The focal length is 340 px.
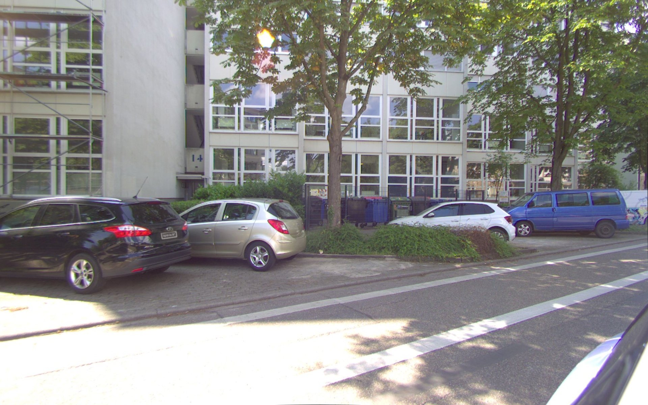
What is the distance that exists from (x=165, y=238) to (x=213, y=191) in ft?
37.0

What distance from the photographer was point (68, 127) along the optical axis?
14.6 meters

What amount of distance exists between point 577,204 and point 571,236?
1.26 metres

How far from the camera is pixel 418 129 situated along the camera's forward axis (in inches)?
1047

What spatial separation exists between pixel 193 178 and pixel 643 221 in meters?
23.2

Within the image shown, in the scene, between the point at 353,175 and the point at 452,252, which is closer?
the point at 452,252

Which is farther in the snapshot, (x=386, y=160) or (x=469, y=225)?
(x=386, y=160)

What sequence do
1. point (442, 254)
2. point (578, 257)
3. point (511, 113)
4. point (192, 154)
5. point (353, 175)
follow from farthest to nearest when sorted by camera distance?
point (353, 175)
point (192, 154)
point (511, 113)
point (578, 257)
point (442, 254)

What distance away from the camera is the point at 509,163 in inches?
1047

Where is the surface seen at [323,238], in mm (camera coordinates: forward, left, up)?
(9248, -103, -1049)

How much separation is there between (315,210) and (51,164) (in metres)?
10.1

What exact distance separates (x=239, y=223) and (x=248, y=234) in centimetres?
31

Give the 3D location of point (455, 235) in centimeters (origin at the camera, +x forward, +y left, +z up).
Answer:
(866, -352, -91)

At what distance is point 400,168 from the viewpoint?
26.5 m

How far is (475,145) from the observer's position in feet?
94.5

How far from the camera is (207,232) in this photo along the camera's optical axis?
714 cm

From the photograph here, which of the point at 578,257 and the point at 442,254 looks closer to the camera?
the point at 442,254

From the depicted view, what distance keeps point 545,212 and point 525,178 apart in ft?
49.4

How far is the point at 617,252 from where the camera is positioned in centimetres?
940

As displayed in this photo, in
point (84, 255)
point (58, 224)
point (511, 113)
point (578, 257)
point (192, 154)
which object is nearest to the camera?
point (84, 255)

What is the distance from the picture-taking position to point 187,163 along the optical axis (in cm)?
2013

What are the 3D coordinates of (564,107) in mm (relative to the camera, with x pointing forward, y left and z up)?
(16048, -11729, 4179)

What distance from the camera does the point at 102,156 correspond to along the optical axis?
12.2 meters
